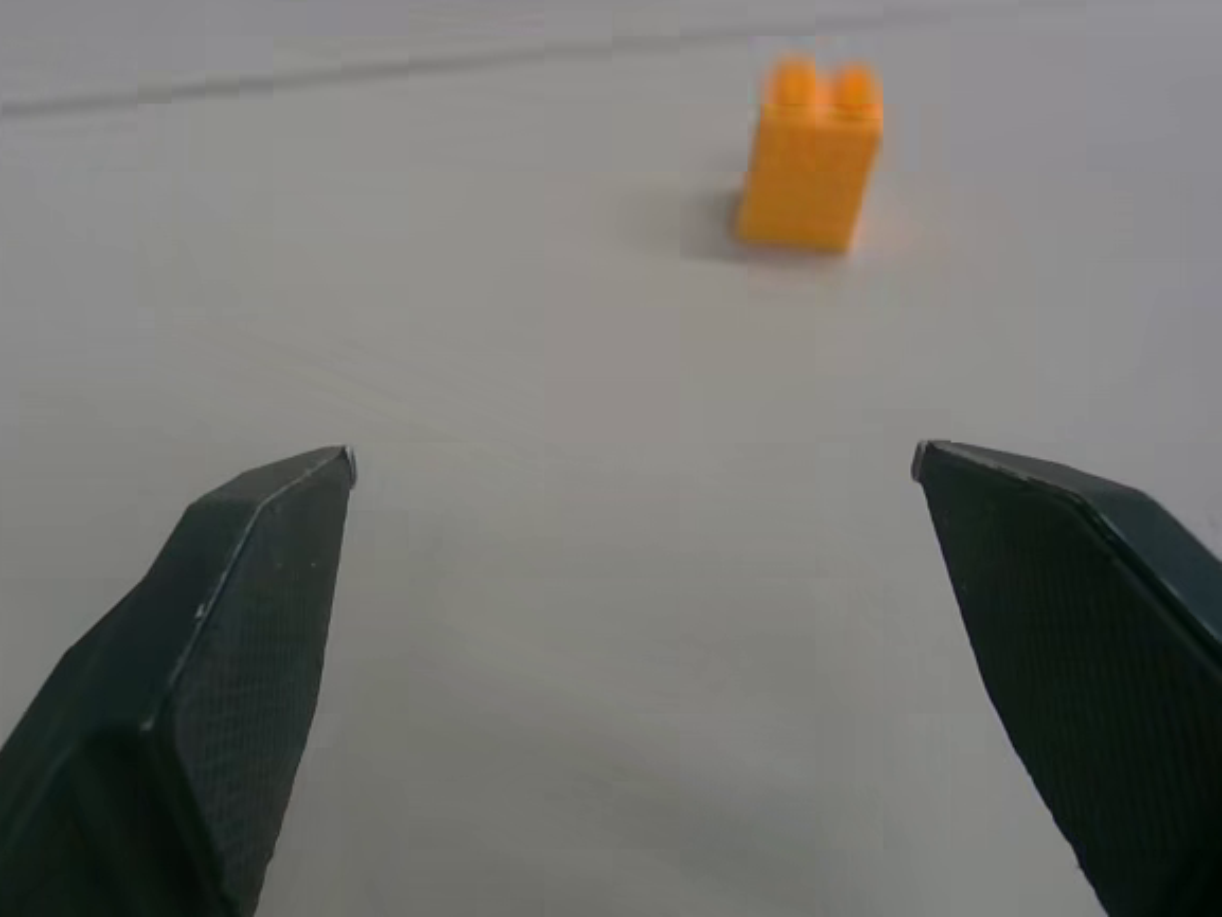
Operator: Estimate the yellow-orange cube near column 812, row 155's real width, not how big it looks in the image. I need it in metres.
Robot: 0.031 m.
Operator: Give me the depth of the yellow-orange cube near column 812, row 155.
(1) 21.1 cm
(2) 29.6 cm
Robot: (1) 21.1 cm
